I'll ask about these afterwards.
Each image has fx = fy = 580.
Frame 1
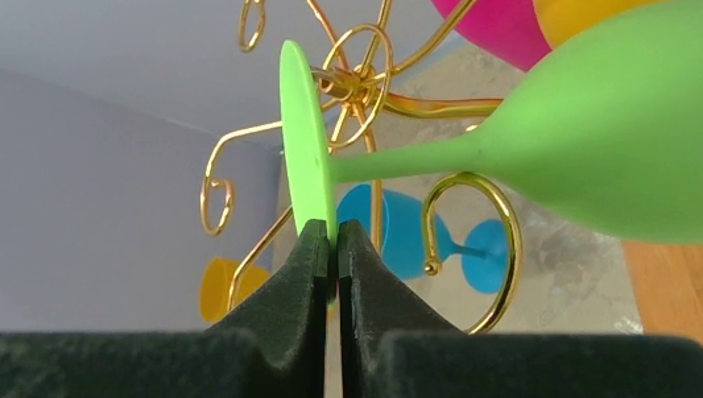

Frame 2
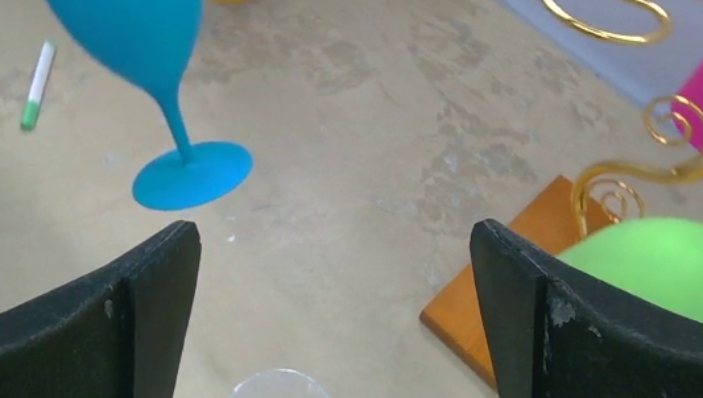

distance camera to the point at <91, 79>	60.8 cm
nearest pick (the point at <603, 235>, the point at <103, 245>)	the point at <603, 235>
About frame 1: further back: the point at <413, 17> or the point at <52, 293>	the point at <52, 293>
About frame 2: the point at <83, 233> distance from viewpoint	51.0 cm
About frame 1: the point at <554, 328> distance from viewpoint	50.8 cm
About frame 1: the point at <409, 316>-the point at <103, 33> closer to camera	the point at <409, 316>
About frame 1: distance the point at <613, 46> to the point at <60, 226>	84.2 cm
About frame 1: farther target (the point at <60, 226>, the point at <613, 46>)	the point at <60, 226>
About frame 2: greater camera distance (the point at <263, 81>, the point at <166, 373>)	the point at <263, 81>
